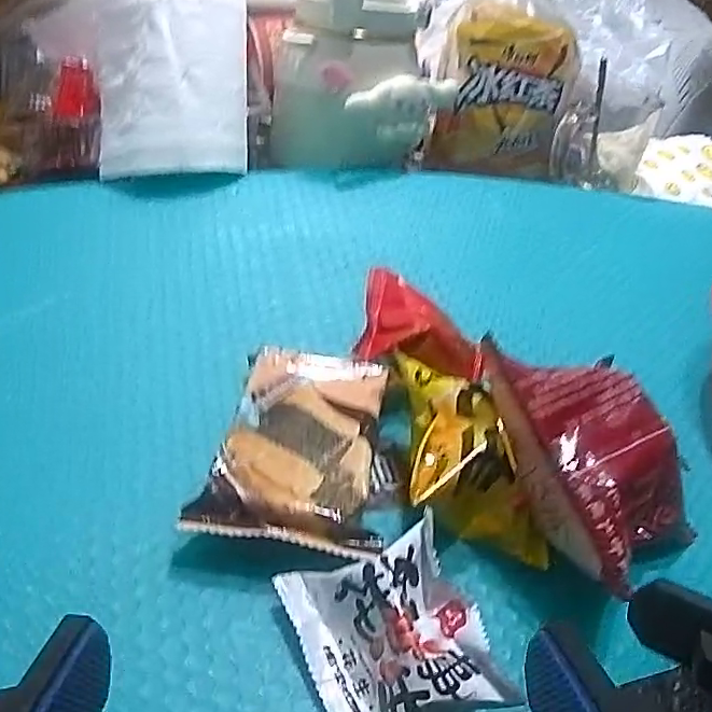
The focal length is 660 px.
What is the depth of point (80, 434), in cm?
25.7
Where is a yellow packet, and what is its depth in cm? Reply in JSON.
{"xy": [465, 457], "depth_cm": 22.3}
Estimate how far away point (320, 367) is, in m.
0.268
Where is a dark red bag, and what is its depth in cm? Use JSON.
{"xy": [597, 448], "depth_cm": 21.5}
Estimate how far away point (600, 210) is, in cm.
42.6
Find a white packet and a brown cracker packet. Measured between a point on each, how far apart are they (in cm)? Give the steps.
White packet: at (393, 658), depth ~ 18.4 cm
Brown cracker packet: at (299, 448), depth ~ 23.9 cm
Gap across the image ~ 6.7 cm
Depth gap = 23.9 - 18.4 = 5.5 cm
Distance = sqrt(gap across the image**2 + depth gap**2) = sqrt(6.7**2 + 5.5**2) = 8.7 cm
